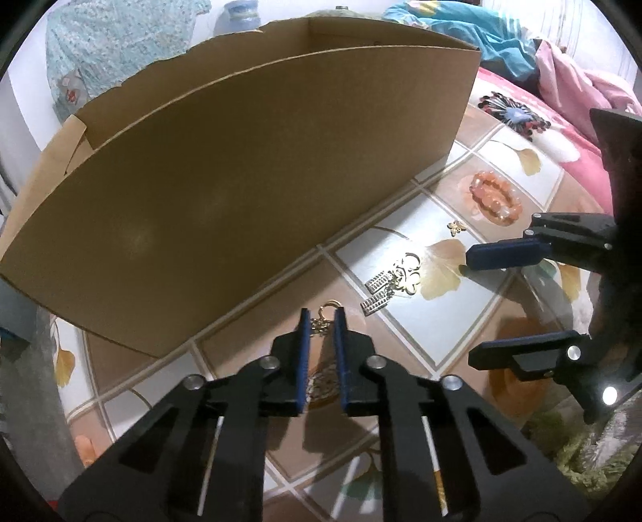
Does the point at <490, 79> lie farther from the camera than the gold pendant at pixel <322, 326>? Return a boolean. true
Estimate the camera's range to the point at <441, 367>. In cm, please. That's 11.2cm.
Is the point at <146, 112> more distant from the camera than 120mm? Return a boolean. true
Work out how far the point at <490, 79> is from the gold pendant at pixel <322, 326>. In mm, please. Looks like 574mm.
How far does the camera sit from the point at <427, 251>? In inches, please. Maybe 5.9in.
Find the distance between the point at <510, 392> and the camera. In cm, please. Roughly 9.7cm.
